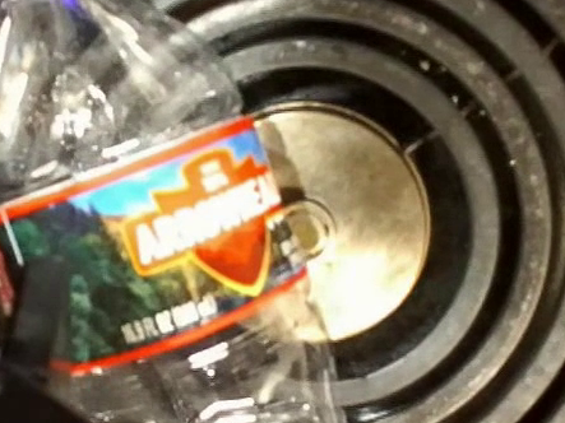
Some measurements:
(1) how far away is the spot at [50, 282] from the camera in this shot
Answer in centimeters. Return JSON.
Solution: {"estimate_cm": 14.4}
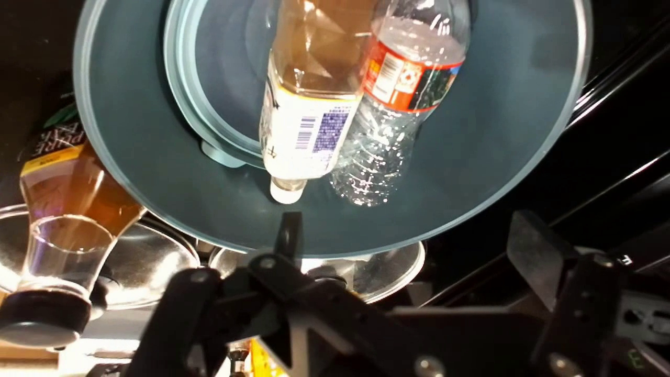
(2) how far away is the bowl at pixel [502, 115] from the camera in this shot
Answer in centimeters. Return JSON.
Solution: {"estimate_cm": 29.8}
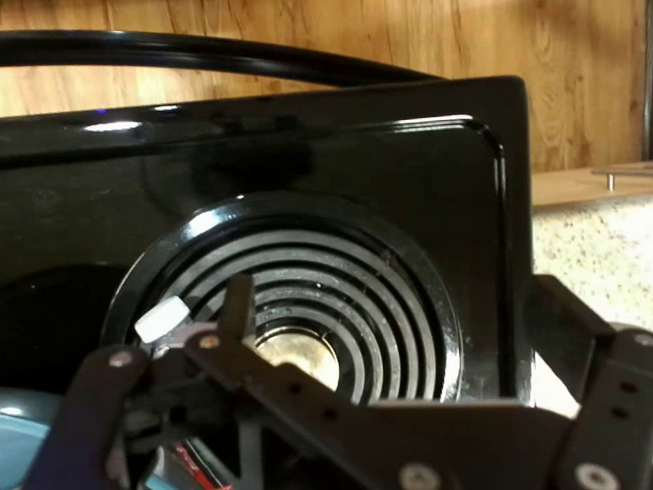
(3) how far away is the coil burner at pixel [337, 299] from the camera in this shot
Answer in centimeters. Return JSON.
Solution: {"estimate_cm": 32.2}
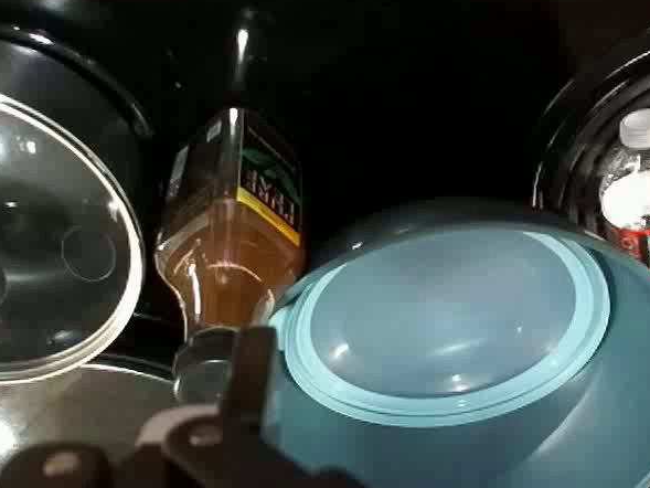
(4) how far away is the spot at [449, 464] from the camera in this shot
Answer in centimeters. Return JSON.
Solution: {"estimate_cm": 61.1}
